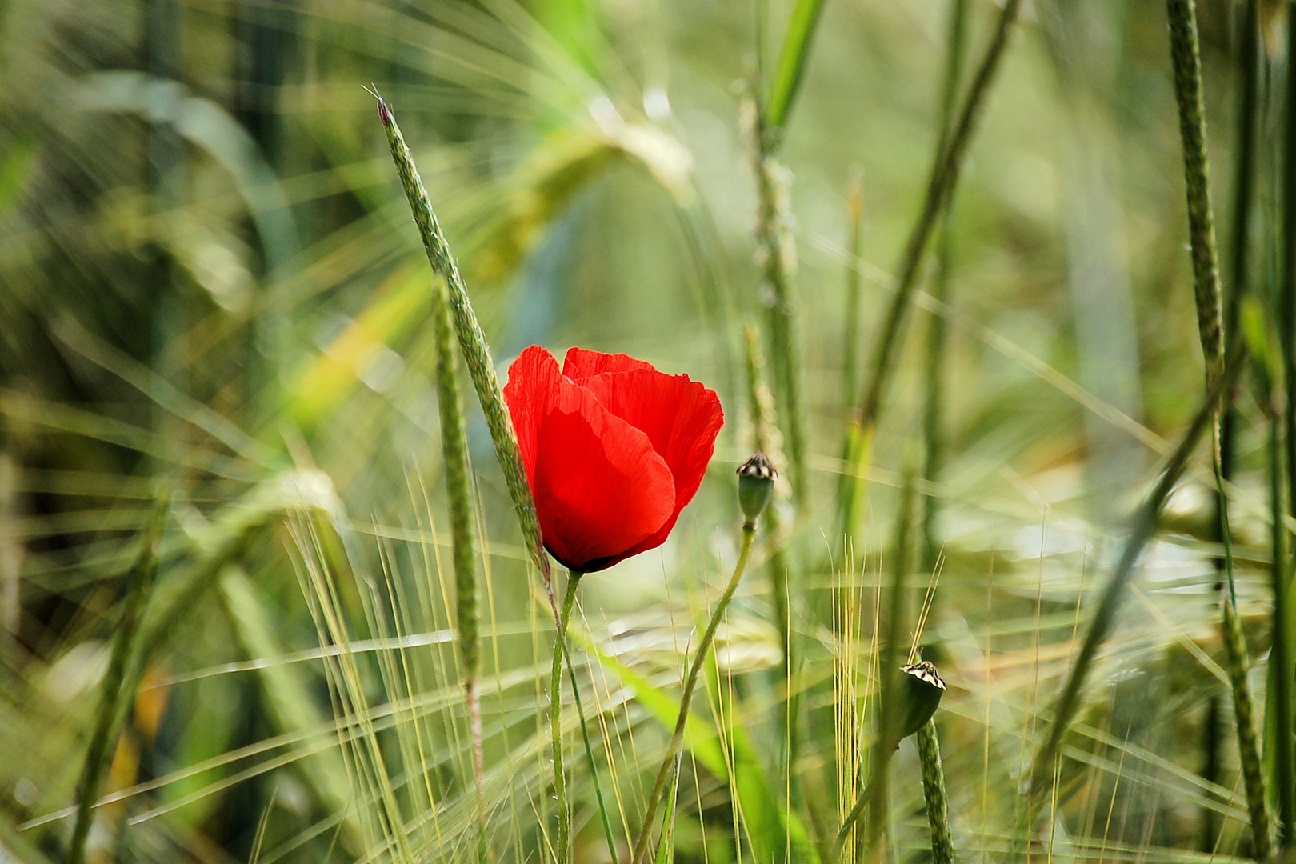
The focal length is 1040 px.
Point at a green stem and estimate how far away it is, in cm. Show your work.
Location: (459, 531)
Edges: (439, 278), (482, 858)
Size in the image = √((482 - 439)² + (858 - 278)²) = 582 px
Actual size ≈ 11.4 cm
Depth = focal length × actual size / size in the image = 1040 × 11.4 / 582 = 20.4 cm
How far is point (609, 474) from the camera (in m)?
0.239
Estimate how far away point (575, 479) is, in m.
0.242
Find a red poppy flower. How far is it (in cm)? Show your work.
Location: (608, 451)
Edges: (577, 350), (639, 552)
Size in the image = √((639 - 577)² + (552 - 350)²) = 211 px
Actual size ≈ 5.0 cm
Depth = focal length × actual size / size in the image = 1040 × 5.0 / 211 = 24.6 cm
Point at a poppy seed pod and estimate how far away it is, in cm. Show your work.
Location: (919, 697)
Edges: (902, 740), (927, 661)
Size in the image = √((927 - 902)² + (740 - 661)²) = 83 px
Actual size ≈ 1.7 cm
Depth = focal length × actual size / size in the image = 1040 × 1.7 / 83 = 21.3 cm
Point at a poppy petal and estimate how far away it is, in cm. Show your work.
Location: (597, 483)
Edges: (569, 382), (616, 561)
Size in the image = √((616 - 569)² + (561 - 382)²) = 185 px
Actual size ≈ 4.3 cm
Depth = focal length × actual size / size in the image = 1040 × 4.3 / 185 = 24.2 cm
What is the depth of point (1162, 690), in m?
0.354
